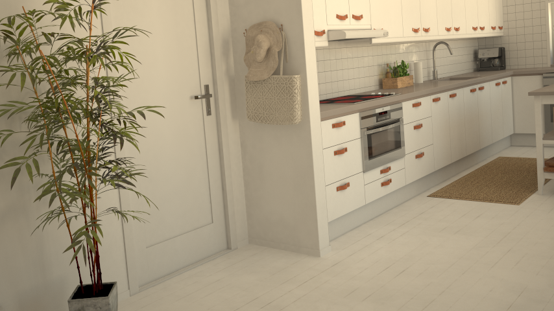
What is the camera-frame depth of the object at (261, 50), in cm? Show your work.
Edge pixels: (264, 21), (261, 80)
True size across the line of sight: about 39.1 cm
Size in the image = sqrt((264 - 261)^2 + (80 - 21)^2) = 59 px
Focal length: about 580 px
Distance from the camera = focal length * true size / size in the image = 580 * 39.1 / 59 = 384.4 cm
